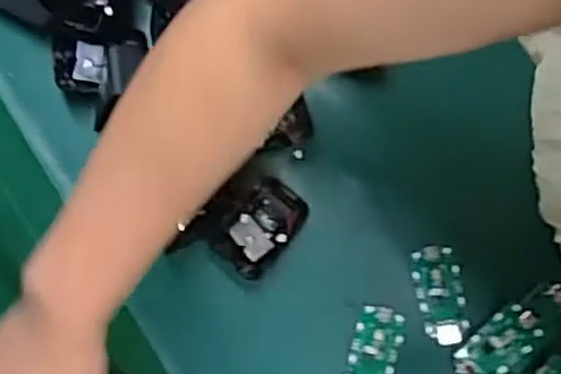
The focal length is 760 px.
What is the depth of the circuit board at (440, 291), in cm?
52.8
